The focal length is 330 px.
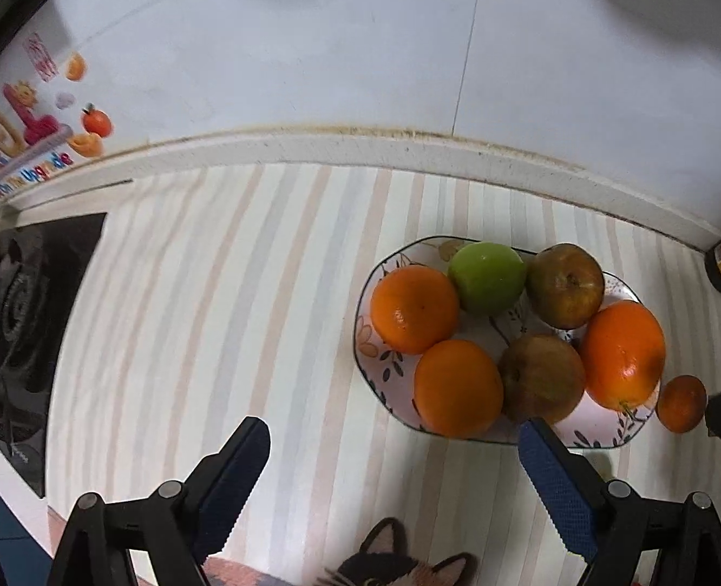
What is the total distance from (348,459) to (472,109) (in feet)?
1.02

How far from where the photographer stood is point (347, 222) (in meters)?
0.31

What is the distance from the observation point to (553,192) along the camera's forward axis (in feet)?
0.99

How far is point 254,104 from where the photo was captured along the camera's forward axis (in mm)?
287

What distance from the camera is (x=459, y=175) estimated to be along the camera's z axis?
12.61 inches

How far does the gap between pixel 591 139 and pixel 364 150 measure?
22.7cm

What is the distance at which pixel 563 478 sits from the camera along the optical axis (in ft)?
0.22

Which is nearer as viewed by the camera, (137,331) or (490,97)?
(490,97)

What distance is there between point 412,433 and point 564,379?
4.63 inches

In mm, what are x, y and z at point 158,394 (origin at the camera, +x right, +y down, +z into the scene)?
(-189, 87, 256)

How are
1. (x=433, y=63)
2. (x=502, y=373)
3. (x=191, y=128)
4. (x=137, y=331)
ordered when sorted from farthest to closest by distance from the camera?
(x=191, y=128) > (x=137, y=331) > (x=433, y=63) > (x=502, y=373)

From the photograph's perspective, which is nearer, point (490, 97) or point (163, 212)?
point (490, 97)

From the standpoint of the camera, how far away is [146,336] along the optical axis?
0.28 m

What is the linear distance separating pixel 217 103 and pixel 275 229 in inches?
6.22

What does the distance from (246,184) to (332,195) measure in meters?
0.10

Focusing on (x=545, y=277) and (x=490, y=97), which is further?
(x=490, y=97)

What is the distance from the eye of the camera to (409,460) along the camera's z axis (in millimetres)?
221

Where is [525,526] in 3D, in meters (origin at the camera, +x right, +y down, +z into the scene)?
(0.126, 0.181, 0.188)

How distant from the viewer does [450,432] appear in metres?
0.18

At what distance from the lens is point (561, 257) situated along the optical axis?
20.4cm

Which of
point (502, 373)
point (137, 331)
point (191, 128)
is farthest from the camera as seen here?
point (191, 128)

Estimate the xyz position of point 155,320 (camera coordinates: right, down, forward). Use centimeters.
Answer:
(-20.6, 2.2, 28.6)

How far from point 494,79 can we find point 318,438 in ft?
1.06
